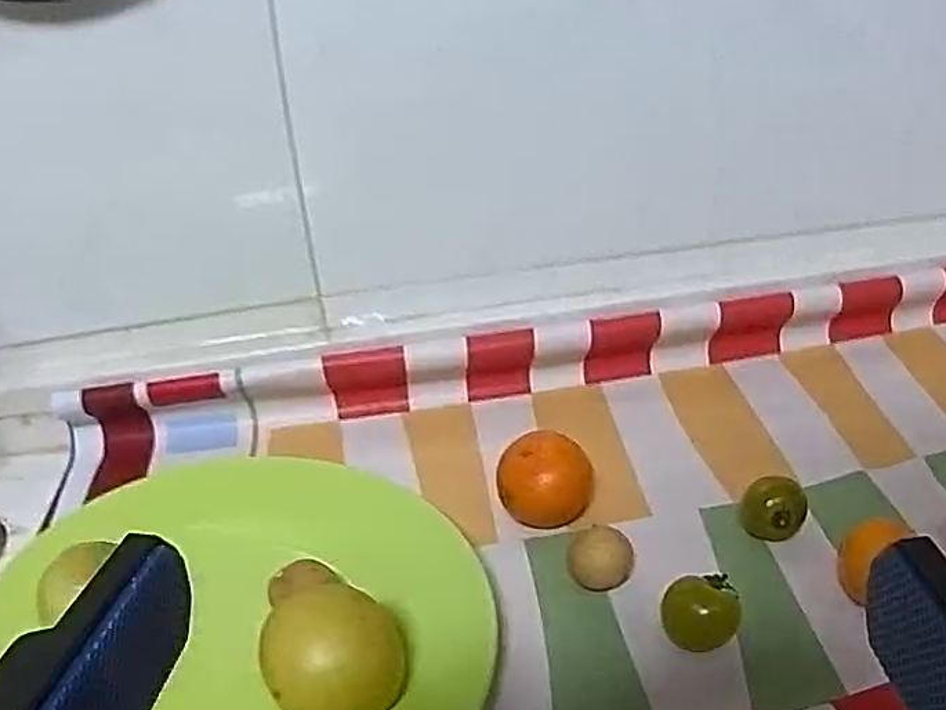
**If the gripper were lined up over the small brownish round fruit at (602, 553) but meant to reach the large orange at (848, 565), which way should it shift in the image, left or right?**
right

**If the photo is rotated 180 degrees, on which side of the small orange at (540, 473) does the large orange at (848, 565) appear, right or left?**
left

